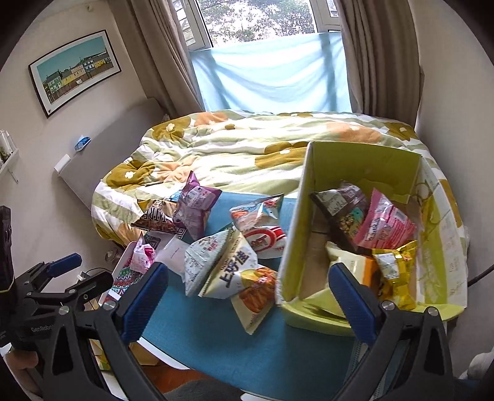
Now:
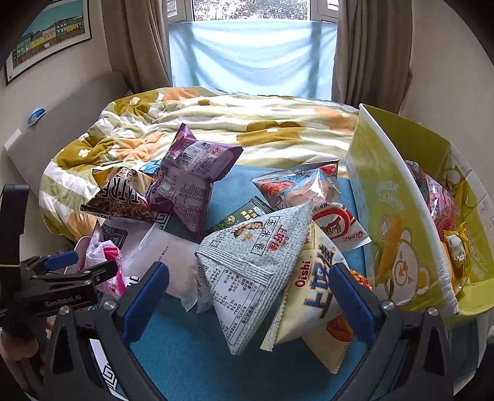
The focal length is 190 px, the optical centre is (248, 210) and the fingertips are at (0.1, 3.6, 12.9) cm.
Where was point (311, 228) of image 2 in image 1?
[239, 241]
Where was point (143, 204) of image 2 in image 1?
[169, 223]
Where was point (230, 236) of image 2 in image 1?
[197, 243]
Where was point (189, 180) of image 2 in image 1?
[190, 211]
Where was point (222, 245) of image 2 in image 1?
[193, 247]
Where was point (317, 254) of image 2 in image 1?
[233, 255]
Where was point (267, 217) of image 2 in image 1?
[215, 234]
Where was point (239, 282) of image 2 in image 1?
[194, 263]
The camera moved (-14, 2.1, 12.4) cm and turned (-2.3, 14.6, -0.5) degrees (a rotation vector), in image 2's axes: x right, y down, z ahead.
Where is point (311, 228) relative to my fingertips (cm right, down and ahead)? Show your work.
Same point in image 1: (239, 241)
Lens distortion: small
Corrected for the turn = (239, 241) rotated by (2.3, -14.6, 0.5) degrees = (189, 234)
Parallax in x = 189 - 311 = -122 px
Pixels from centre = 189 - 248 = -59 px
Depth = (focal length * move right - pixels from centre * move ahead) / parallax = (190 * (-14) - (-59) * 12.4) / (-122) = (-2660 - (-731.6)) / (-122) = -1928.4 / (-122) = 15.8 cm
Right of the camera: about 5.5 cm
Down from the camera: about 1.6 cm
From the fingertips = (right, down, depth) - fingertips = (5.5, 1.6, 15.8) - (0.1, 3.6, 12.9) = (5.4, -2.0, 2.9) cm
Between the fingers? no
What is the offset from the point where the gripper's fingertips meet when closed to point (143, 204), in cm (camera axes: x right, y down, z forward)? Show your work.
Same point in image 1: (169, 223)
Lens distortion: too large to triangulate
Depth: about 24.2 cm
Right of the camera: about -14.9 cm
Down from the camera: about -0.8 cm
From the fingertips = (right, down, depth) - fingertips = (-14.9, -0.8, 24.2) - (0.1, 3.6, 12.9) = (-15.0, -4.4, 11.3) cm
Between the fingers? no
